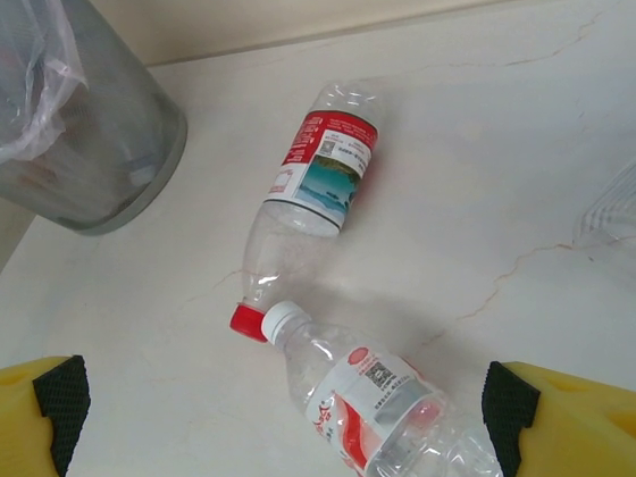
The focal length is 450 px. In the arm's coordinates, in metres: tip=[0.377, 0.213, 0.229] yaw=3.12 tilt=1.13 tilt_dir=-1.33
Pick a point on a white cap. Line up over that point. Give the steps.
White cap: pixel (285, 311)
Spot straight below the gripper: (463, 469)
Gap right in the image ≈ -0.092 m
Gap up in the image ≈ 0.098 m
Image right, in the arm's axes = (cos(yaw), sin(yaw)) = (cos(3.12), sin(3.12)) = (-1.000, 0.022)
Image up, in the arm's axes = (-sin(yaw), cos(yaw)) = (-0.022, -1.000)
Move = gap right × image right + gap up × image up = -0.092 × (-1.000, 0.022) + 0.098 × (-0.022, -1.000) = (0.090, -0.100) m
Goal = tip + move = (0.377, 0.213) + (0.090, -0.100) = (0.467, 0.113) m
Distance to move = √(0.090² + (-0.100)²) = 0.135 m
Lined up to begin with (within 0.02 m)? 0.135 ≥ 0.02, so no
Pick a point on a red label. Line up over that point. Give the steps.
Red label: pixel (318, 122)
Spot straight below the gripper: (463, 469)
Gap right in the image ≈ -0.053 m
Gap up in the image ≈ 0.250 m
Image right, in the arm's axes = (cos(yaw), sin(yaw)) = (cos(3.12), sin(3.12)) = (-1.000, 0.022)
Image up, in the arm's axes = (-sin(yaw), cos(yaw)) = (-0.022, -1.000)
Move = gap right × image right + gap up × image up = -0.053 × (-1.000, 0.022) + 0.250 × (-0.022, -1.000) = (0.048, -0.251) m
Goal = tip + move = (0.377, 0.213) + (0.048, -0.251) = (0.425, -0.038) m
Distance to move = √(0.048² + (-0.251)²) = 0.256 m
Lined up to begin with (within 0.02 m)? 0.256 ≥ 0.02, so no
